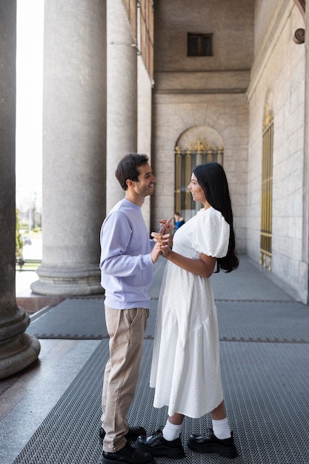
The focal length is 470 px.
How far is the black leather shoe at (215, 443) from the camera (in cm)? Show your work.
Edge pixels: (188, 439), (236, 448)
Physical span across the view ≈ 32.7 cm
Apparent span = √((236 - 188)² + (448 - 439)²) = 49 px
Depth = focal length × physical span / apparent span = 470 × 32.7 / 49 = 313.7 cm
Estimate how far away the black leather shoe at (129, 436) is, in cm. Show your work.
Edge pixels: (98, 435), (145, 434)
Physical span across the view ≈ 33.1 cm
Apparent span = √((145 - 98)² + (435 - 434)²) = 47 px
Depth = focal length × physical span / apparent span = 470 × 33.1 / 47 = 331.0 cm
